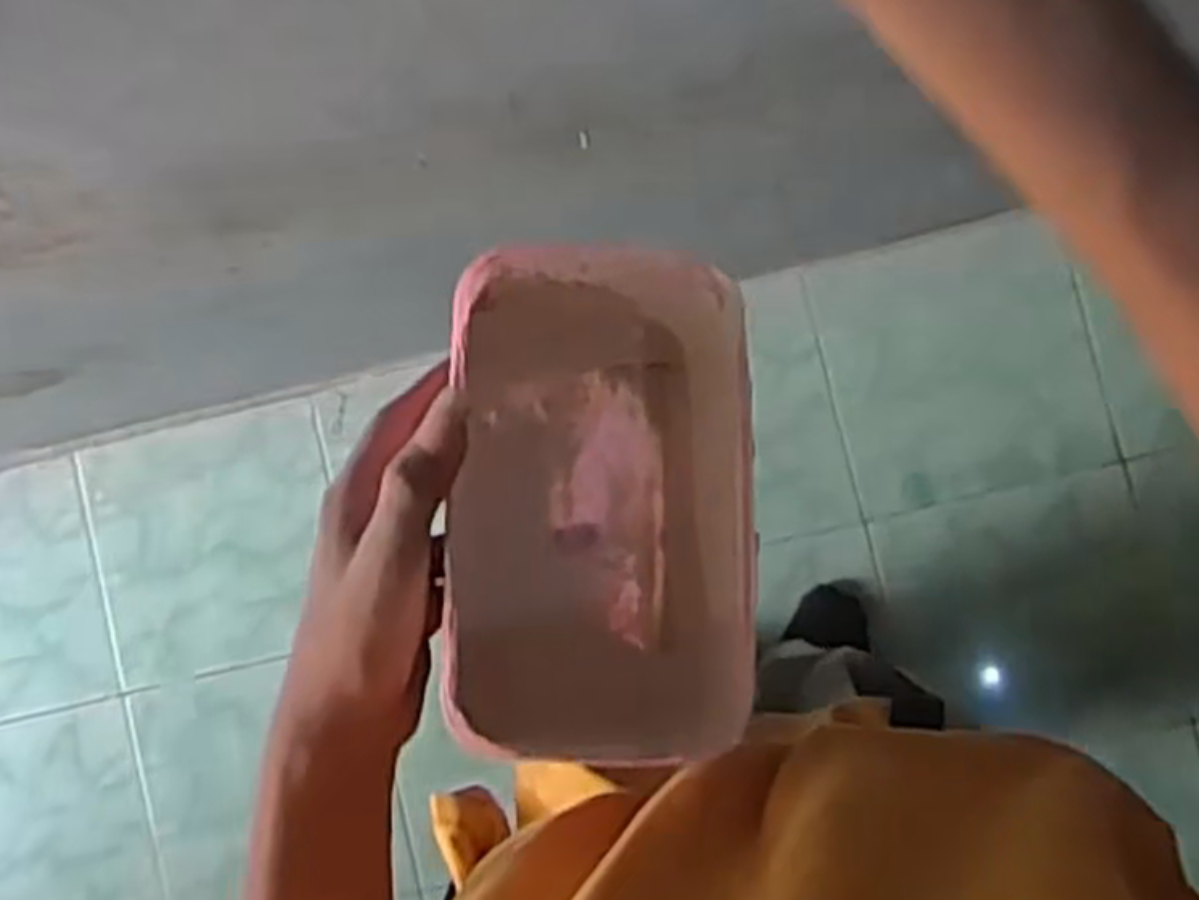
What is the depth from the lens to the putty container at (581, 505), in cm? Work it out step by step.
Opposite edges: (614, 247), (604, 764)
True size parallel to the image plane ≈ 19.9 cm
Size in pixels = sqrt((614 - 604)^2 + (764 - 247)^2) = 517 px
Focal length ≈ 1260 px
Distance = focal length * true size / size in pixels = 1260 * 19.9 / 517 = 48.5 cm
